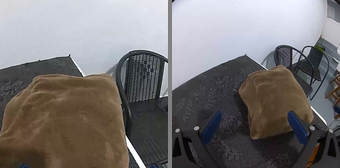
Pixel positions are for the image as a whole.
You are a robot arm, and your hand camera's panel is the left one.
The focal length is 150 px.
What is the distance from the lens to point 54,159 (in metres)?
0.197

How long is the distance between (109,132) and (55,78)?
7.04 inches

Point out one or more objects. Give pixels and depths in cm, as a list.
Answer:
- folded brown plush garment [67,134]: 22.7 cm

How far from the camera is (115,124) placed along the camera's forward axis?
9.82 inches

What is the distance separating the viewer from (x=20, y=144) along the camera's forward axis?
20.6 cm

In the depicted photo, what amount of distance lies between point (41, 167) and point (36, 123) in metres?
0.081

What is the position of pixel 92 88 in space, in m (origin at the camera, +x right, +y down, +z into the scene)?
(0.019, 0.011, 0.320)

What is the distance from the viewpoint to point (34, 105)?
0.893 feet

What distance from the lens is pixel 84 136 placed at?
228 millimetres

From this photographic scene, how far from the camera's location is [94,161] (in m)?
0.201

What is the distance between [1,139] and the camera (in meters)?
0.211

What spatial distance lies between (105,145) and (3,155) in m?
0.172

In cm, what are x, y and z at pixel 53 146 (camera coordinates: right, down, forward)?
(-4.9, 9.6, 21.1)

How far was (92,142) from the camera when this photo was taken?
0.223 meters
